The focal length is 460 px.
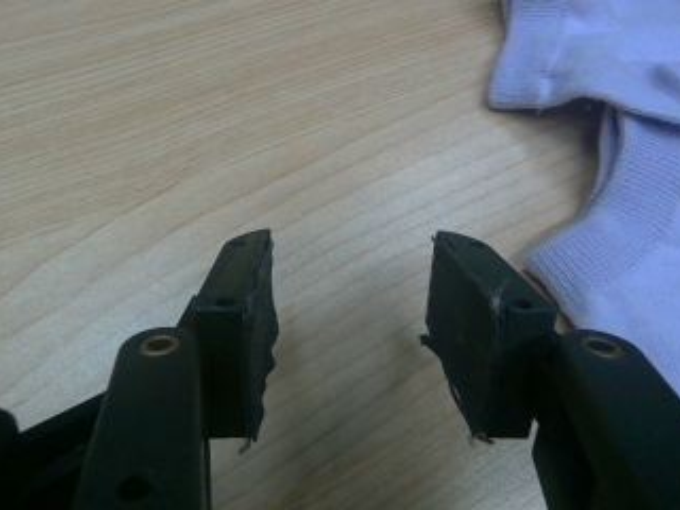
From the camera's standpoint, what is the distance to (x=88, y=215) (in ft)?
0.41

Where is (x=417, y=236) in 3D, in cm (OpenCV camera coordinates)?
(2.1, -0.5, 13.0)

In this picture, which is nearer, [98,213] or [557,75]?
[98,213]

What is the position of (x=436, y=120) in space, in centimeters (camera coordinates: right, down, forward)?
(3.1, -4.3, 14.9)

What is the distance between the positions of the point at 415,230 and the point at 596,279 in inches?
1.93

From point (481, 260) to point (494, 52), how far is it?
4.35 inches

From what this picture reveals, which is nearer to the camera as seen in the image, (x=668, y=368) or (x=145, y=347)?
(x=145, y=347)

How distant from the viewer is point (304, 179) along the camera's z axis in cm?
13.6

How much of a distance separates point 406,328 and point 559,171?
0.232ft

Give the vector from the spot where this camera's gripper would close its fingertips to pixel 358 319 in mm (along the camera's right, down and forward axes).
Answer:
(2, 10, 5)

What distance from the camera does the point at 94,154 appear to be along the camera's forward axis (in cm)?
13.5

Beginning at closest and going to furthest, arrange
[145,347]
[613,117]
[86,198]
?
[145,347] → [86,198] → [613,117]

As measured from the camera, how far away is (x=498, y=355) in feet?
0.24

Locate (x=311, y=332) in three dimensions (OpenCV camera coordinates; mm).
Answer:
(-7, 19, 116)

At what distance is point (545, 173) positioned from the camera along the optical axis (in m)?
0.14

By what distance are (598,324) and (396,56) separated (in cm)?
10.6

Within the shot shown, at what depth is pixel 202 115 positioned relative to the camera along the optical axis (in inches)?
5.69

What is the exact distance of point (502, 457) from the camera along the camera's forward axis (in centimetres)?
10.6

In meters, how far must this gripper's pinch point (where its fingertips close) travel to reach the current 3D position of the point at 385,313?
0.01

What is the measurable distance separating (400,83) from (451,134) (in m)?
0.03

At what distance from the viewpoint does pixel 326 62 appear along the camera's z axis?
0.16 meters

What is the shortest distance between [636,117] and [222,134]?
0.422ft

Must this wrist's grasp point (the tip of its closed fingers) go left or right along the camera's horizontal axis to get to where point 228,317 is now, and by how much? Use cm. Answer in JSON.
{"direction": "left", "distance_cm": 2.0}

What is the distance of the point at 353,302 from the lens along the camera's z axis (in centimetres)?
12.0

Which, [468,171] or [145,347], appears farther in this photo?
[468,171]

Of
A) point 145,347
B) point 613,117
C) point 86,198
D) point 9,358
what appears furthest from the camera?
point 613,117

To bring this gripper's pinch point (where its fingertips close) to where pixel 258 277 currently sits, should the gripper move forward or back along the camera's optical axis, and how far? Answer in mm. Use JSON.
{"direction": "back", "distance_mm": 31}
